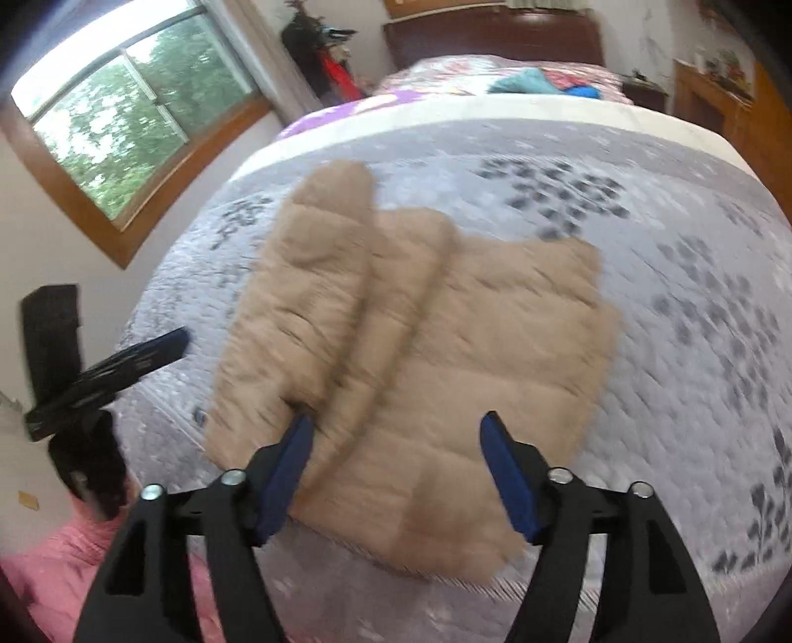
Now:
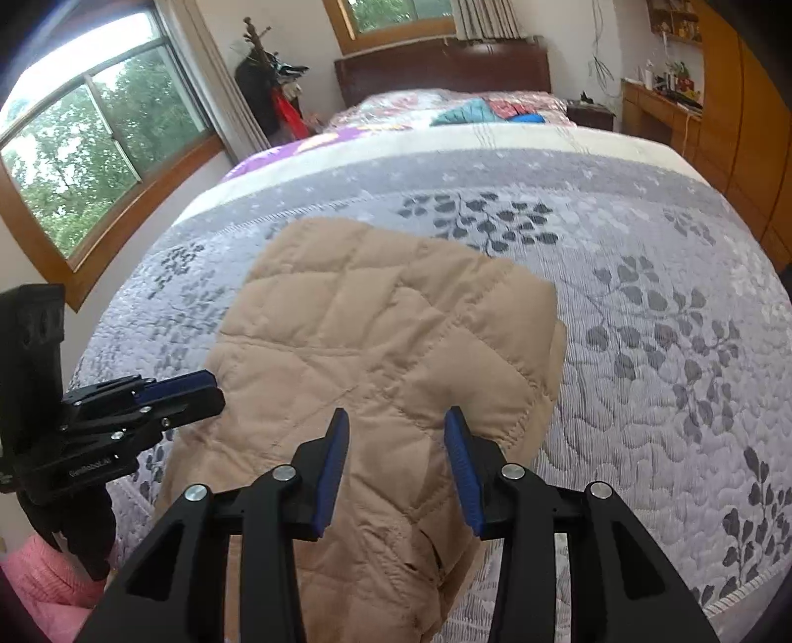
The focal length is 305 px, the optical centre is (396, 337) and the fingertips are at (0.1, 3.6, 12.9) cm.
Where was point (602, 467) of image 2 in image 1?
[662, 417]
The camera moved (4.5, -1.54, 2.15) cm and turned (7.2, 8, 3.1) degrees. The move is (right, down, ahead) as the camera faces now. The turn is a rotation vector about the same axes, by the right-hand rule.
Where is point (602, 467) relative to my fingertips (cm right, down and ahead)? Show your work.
In image 1: (662, 417)
Lens distortion: too large to triangulate
Depth ≈ 15.9 cm
Right of the camera ≈ 14.1 cm
Down from the camera ≈ 8.9 cm
From the fingertips = (right, down, depth) - fingertips = (14.1, 8.9, 15.9) - (0.1, 3.6, 12.9) = (14.0, 5.3, 3.0) cm
Would the fingertips close on that exact spot? no
